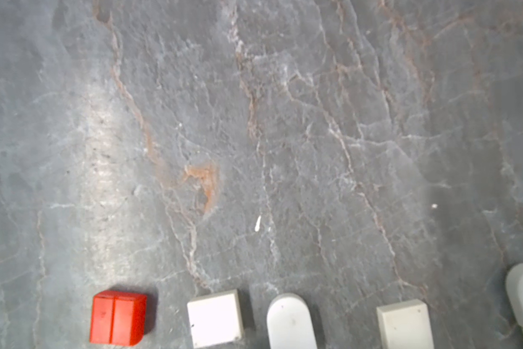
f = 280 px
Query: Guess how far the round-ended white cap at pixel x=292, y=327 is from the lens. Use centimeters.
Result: It's 10.5 centimeters away.
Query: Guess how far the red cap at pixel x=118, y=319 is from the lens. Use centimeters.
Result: It's 10.2 centimeters away.
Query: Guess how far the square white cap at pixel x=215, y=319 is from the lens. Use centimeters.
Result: It's 10.4 centimeters away.
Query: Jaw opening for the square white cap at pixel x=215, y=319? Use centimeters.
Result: Looks like 1.9 centimeters.
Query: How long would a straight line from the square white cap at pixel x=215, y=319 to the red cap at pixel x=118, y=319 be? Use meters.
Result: 0.034 meters
